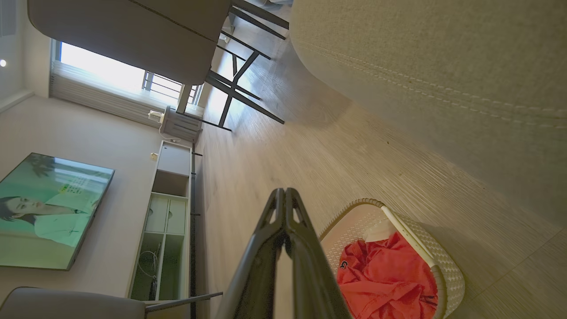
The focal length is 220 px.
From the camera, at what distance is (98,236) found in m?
1.86

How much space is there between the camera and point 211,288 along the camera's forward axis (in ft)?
4.86

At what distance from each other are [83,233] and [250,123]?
1674 mm

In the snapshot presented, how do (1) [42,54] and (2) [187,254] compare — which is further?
(1) [42,54]

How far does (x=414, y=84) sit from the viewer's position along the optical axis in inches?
7.22

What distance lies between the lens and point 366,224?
455 millimetres

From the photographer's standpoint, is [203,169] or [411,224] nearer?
[411,224]

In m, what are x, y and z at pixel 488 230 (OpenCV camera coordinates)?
(0.349, 0.122, 0.356)

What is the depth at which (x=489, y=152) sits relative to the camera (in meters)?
0.17

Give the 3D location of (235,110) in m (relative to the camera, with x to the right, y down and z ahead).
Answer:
(-0.431, -0.447, 2.019)

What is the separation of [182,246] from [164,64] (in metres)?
1.47

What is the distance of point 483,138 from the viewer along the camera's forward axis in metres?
0.16

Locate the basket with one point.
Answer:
[447, 266]

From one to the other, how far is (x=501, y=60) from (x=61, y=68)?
4.63m

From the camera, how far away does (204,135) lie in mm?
3252

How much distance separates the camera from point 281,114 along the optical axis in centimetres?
115.3

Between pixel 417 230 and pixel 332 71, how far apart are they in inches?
11.99

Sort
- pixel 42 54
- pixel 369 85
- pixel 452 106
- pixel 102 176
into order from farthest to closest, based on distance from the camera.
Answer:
1. pixel 42 54
2. pixel 102 176
3. pixel 369 85
4. pixel 452 106
